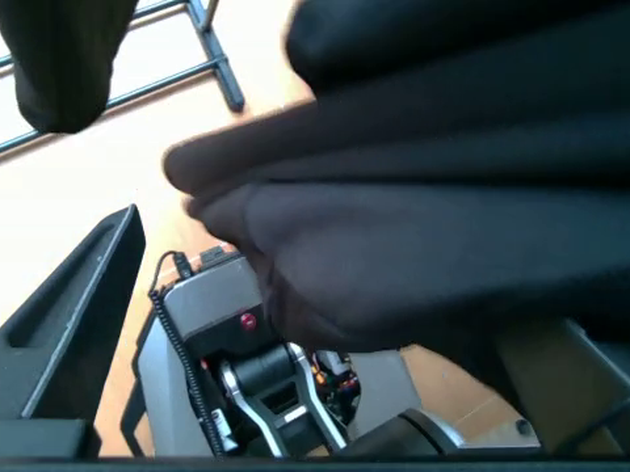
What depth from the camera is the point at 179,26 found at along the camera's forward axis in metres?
0.945

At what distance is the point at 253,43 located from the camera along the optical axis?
1028 millimetres

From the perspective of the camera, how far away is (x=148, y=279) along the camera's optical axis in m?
0.963

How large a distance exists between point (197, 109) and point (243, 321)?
50.9cm

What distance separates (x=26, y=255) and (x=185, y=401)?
470 mm

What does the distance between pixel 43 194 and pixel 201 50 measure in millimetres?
485

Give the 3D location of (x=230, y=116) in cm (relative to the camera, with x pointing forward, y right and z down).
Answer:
(102.2, -20.7, -29.2)

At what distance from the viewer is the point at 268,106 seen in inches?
41.97

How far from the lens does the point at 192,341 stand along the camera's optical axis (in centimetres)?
84.1

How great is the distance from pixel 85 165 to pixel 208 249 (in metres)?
0.331

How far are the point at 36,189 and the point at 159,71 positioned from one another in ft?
1.245

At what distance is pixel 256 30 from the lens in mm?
1028

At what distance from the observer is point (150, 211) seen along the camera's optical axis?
0.960m

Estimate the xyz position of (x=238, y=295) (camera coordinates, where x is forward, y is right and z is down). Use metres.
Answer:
(0.869, -0.159, 0.122)

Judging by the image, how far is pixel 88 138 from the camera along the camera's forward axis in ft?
2.965

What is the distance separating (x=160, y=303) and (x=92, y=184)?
1.083 ft

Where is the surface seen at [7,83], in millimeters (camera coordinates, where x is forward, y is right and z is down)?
(832, -647, -323)

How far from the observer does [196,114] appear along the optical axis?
3.241 feet
